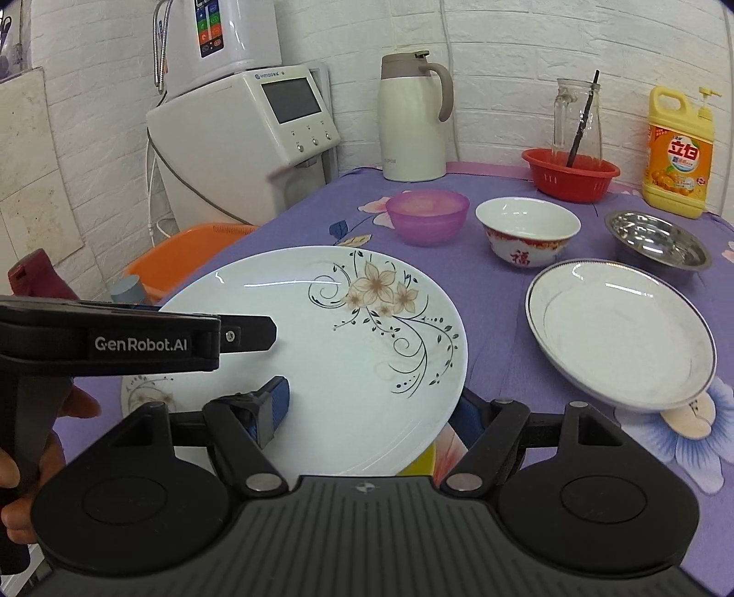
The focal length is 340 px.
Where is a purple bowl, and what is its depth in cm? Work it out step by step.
Position in the image: (426, 218)
Edge pixels: (390, 219), (466, 216)
Apparent span = √((466 - 390)² + (219 - 216)²) = 76 px
Real span ≈ 8.7 cm
Depth = focal length × real span / apparent span = 340 × 8.7 / 76 = 38.9 cm
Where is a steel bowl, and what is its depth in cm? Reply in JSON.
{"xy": [656, 239], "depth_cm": 30.4}
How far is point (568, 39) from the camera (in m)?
0.44
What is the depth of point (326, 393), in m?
0.15
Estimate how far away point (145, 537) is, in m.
0.04
